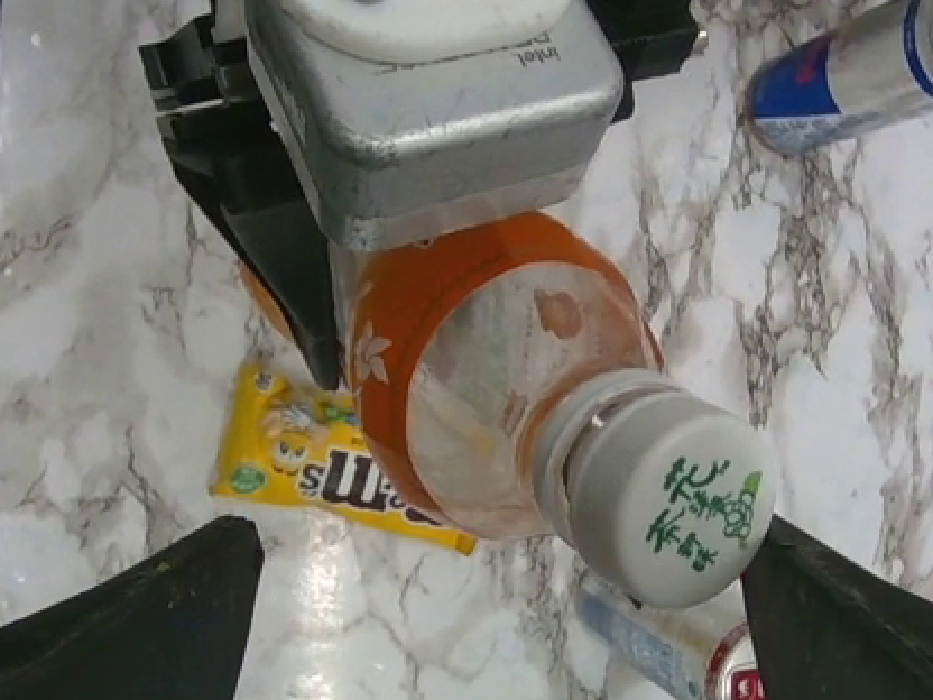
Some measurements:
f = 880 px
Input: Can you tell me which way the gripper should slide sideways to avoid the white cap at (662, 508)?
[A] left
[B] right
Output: [A] left
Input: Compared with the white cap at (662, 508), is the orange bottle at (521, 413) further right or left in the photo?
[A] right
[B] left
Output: [B] left
